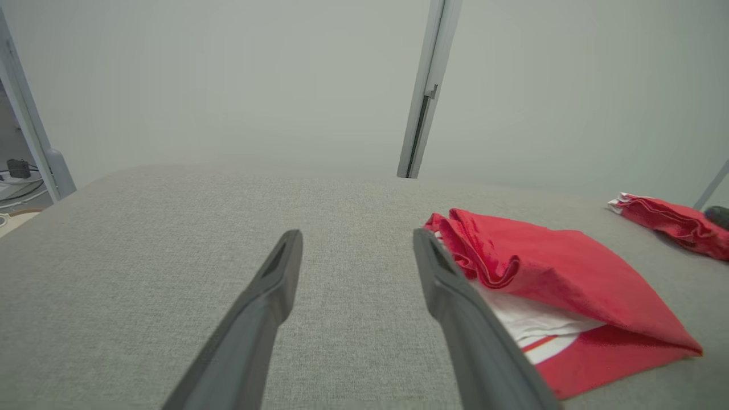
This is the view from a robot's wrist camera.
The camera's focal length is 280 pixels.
The camera is separated from the spot at (x=304, y=65) by 26.2 in.
Along the optical axis, the spot at (x=546, y=148) is offset behind the spot at (x=545, y=199) by 11.8 in.
Measured from the camera, the spot at (x=526, y=113) is 28.9 in away.
In this image, the depth of the spot at (x=252, y=333) is roughly 2.6 in.
The camera's distance to the spot at (x=372, y=59) comes out to 26.3 in.
